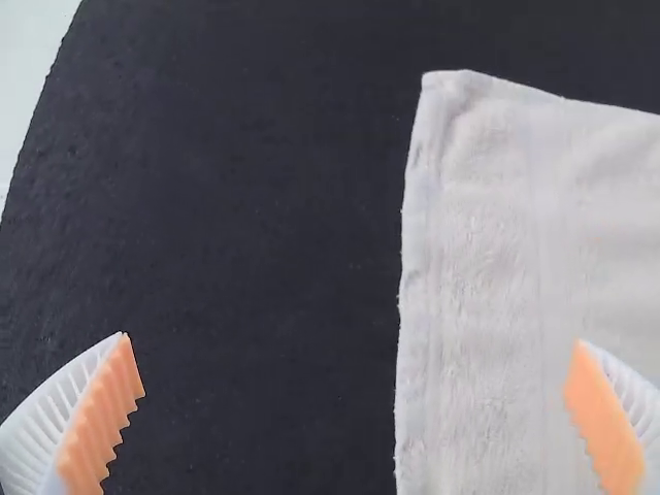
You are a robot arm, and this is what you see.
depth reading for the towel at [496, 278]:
26.3 centimeters
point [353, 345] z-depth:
24.7 centimeters
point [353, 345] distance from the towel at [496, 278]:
7.5 centimeters
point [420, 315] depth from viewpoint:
25.4 centimeters
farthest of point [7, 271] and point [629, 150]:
Point [629, 150]
